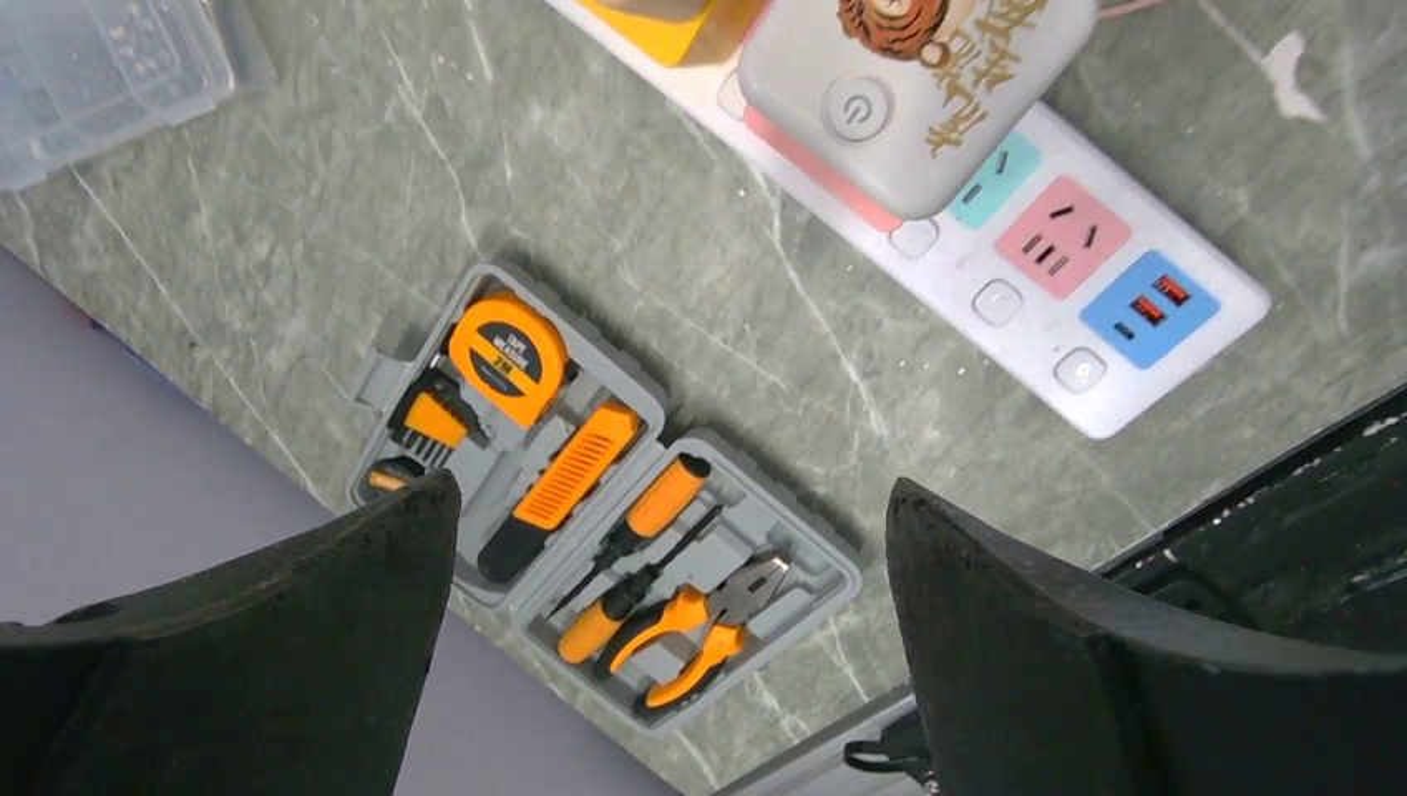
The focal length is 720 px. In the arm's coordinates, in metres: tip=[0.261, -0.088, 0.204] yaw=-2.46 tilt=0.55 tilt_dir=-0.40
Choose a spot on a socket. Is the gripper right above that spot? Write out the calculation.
Socket: at (1067, 232)
Where the gripper would land: (812, 275)
Offset right in the picture ≈ 0.095 m
Offset up in the picture ≈ 0.030 m
Picture right, in the arm's axes = (cos(yaw), sin(yaw)) = (cos(-2.46), sin(-2.46)) = (-0.777, -0.630)
Picture up, in the arm's axes = (-sin(yaw), cos(yaw)) = (0.630, -0.777)
Move = offset right · picture right + offset up · picture up = 0.095 · (-0.777, -0.630) + 0.030 · (0.630, -0.777) = (-0.055, -0.083) m
New position = tip + move = (0.261, -0.088) + (-0.055, -0.083) = (0.206, -0.171) m
Length of the move = √((-0.055)² + (-0.083)²) = 0.100 m
Lined up (within 0.02 m)? 0.100 ≥ 0.02, so no
